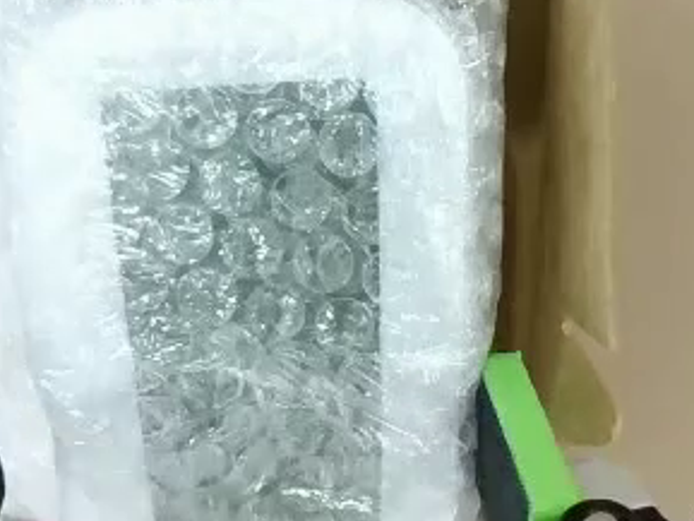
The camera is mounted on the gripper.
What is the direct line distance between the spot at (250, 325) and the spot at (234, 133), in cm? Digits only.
2.8

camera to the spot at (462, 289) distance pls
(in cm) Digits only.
12.6

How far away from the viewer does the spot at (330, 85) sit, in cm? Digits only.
11.2

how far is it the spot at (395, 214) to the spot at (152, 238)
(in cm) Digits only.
3.3

